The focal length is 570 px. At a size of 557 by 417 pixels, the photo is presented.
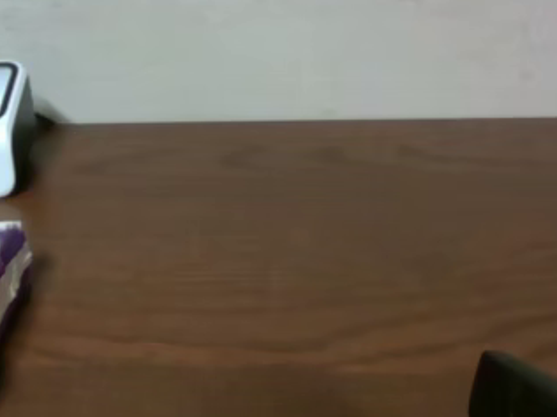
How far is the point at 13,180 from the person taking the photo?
17.78 inches

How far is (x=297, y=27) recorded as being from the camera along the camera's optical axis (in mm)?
568

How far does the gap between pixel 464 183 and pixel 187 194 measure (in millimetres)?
232

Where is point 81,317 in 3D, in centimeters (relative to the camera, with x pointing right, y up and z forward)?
(-12.4, -6.9, 34.4)

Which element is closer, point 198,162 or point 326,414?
point 326,414

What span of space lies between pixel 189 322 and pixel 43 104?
35.6 cm

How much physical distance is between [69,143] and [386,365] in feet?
1.26

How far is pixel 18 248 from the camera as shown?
0.33 metres

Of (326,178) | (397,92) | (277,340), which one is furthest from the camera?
(397,92)

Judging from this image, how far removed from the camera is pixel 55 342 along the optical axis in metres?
0.33

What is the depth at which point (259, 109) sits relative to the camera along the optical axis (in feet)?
2.00

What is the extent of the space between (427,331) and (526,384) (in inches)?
10.85

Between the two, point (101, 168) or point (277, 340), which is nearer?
point (277, 340)

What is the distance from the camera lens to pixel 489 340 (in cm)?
35.6

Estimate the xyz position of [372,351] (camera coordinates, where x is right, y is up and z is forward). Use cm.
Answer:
(5.1, -8.1, 34.1)

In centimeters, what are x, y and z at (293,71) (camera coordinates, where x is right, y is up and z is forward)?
(1.2, 13.9, 59.1)

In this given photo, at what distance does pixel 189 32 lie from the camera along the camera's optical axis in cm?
55.9

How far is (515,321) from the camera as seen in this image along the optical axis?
14.60 inches

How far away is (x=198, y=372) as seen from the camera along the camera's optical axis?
316 millimetres

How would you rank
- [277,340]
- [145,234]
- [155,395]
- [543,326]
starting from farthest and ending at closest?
[145,234] > [543,326] > [277,340] > [155,395]

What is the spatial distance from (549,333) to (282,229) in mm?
179

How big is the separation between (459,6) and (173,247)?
1.190ft

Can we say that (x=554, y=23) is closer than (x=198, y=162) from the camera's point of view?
No
